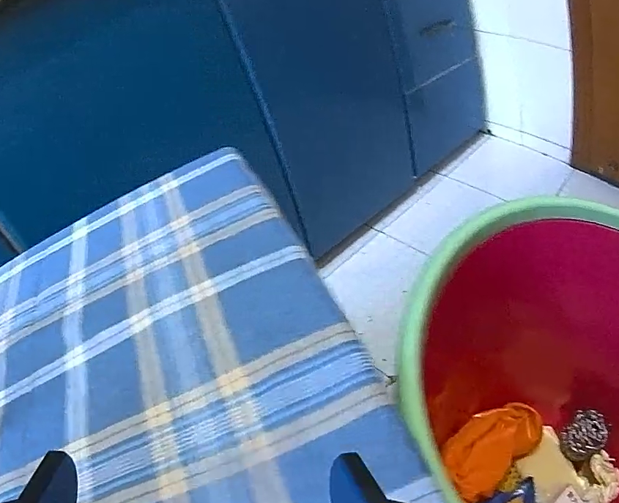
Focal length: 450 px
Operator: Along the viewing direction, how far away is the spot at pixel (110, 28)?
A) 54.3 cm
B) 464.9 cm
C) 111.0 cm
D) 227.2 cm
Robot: A) 54.3 cm
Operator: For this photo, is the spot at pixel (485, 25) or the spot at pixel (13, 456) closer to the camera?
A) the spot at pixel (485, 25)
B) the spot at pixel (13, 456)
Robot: B) the spot at pixel (13, 456)
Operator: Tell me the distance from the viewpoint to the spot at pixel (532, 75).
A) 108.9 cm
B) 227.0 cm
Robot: A) 108.9 cm
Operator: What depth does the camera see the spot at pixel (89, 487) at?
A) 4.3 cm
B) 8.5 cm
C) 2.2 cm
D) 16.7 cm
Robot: D) 16.7 cm
